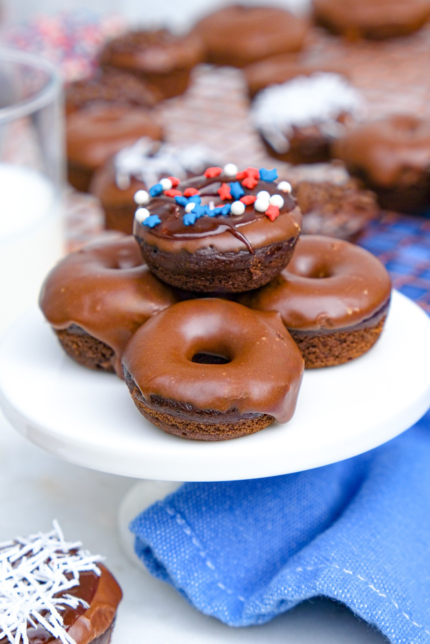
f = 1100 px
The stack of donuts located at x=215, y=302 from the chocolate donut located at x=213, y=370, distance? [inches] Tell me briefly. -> Roughly 1.5 inches.
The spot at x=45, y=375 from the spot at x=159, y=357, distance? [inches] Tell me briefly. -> Roughly 2.8 inches.
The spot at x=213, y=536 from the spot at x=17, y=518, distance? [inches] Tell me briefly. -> Roughly 4.1 inches.
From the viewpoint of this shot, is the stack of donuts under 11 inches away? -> No.
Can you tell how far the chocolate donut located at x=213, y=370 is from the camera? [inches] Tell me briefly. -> Roughly 17.5 inches.
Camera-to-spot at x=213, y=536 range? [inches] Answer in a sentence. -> It's roughly 19.6 inches from the lens.
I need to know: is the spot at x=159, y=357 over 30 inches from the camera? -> No.
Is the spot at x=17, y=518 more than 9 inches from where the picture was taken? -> Yes.
